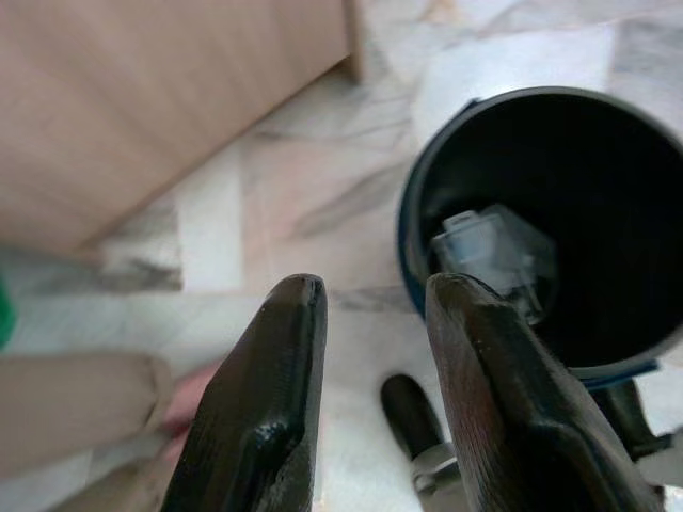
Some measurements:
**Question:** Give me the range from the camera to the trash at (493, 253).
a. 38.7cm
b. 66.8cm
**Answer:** b. 66.8cm

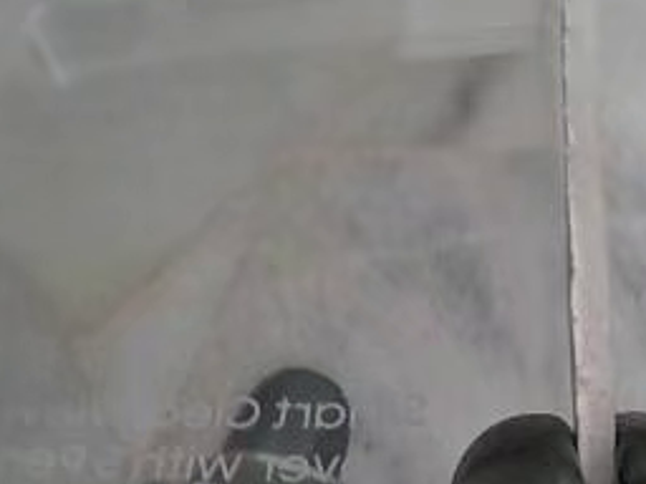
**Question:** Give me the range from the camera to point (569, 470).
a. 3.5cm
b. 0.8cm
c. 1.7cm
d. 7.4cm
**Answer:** d. 7.4cm

